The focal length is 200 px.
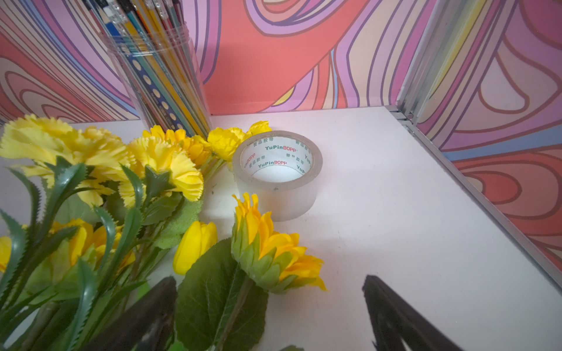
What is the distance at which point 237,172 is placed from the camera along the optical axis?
0.201 meters

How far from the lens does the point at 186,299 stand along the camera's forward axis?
0.132m

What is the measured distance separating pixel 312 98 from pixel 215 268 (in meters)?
0.346

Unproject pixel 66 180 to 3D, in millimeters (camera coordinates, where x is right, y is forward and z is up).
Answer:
(-141, 135, -3)

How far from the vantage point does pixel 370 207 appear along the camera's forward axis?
223 millimetres

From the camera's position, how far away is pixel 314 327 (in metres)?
0.150

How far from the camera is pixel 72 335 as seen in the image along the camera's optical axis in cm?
10.7

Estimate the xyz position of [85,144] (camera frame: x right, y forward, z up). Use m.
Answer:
(-0.127, 0.134, 0.019)

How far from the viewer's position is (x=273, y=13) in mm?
316

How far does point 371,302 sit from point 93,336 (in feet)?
0.566

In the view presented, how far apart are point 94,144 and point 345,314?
8.66 inches

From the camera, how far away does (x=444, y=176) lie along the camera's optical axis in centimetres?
25.4

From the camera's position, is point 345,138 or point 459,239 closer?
point 459,239

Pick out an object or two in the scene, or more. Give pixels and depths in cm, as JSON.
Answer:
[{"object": "tape roll", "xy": [277, 173], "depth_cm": 26.1}, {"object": "sunflower", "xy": [274, 249], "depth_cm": 12.6}]

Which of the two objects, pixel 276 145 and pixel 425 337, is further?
pixel 276 145

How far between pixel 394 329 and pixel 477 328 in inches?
5.45

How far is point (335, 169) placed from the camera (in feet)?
0.881

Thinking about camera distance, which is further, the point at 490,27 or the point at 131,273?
the point at 490,27
